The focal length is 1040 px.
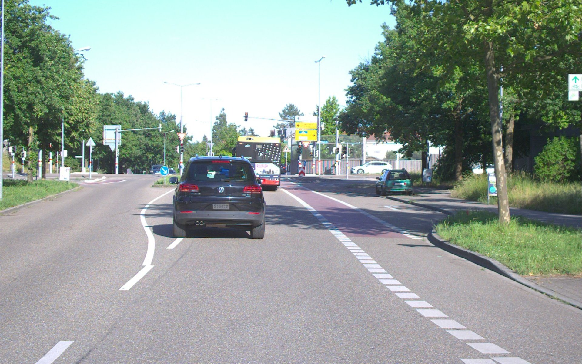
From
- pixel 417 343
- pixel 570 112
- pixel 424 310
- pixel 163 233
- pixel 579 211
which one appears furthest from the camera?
pixel 570 112

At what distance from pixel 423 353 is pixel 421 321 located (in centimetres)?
181

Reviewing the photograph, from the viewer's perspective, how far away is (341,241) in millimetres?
21144

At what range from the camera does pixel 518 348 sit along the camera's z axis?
9.13 m

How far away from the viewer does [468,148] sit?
6305cm

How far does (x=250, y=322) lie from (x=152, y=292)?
2.49m

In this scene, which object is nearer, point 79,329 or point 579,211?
point 79,329

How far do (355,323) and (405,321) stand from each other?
0.52 meters

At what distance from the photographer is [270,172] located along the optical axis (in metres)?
57.9

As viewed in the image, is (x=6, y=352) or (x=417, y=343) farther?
(x=417, y=343)

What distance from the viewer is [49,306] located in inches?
435

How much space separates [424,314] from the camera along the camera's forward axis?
11.1 metres

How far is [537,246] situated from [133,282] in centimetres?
797

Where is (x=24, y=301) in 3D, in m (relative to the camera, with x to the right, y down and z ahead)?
(-2.96, 1.36, 11.61)

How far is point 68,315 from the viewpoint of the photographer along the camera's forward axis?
1046 cm

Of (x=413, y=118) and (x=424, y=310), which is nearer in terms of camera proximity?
(x=424, y=310)

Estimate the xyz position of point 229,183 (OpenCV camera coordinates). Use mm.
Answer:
(-1126, 105, 19766)

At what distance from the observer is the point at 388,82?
61.2 m

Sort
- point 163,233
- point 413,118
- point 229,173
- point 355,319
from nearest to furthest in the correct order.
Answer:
1. point 355,319
2. point 229,173
3. point 163,233
4. point 413,118

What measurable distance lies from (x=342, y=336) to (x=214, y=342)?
1.24 m

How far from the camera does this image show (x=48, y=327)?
386 inches

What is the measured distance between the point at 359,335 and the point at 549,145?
55.4 m

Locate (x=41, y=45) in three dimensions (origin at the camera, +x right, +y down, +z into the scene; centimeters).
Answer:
(-1097, -583, 4609)
